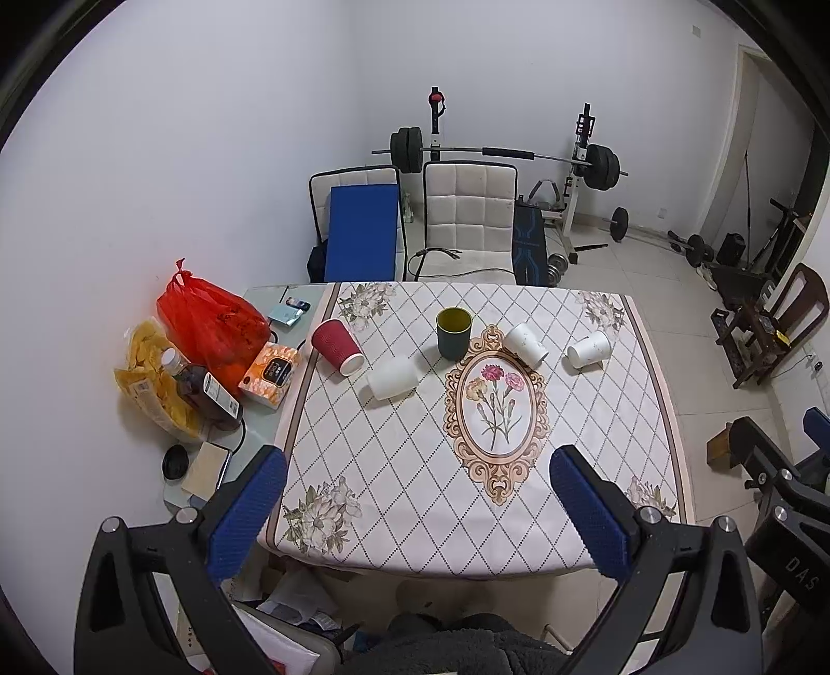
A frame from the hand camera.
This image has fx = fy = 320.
What distance separates the white cup seen at 595,348 from the camera in cm?
61.4

Could you tell me the width of the dark cup seen at 454,320 in cm?
6.3

How long is the dark cup seen at 454,320 at its longest point in cm?
11.4

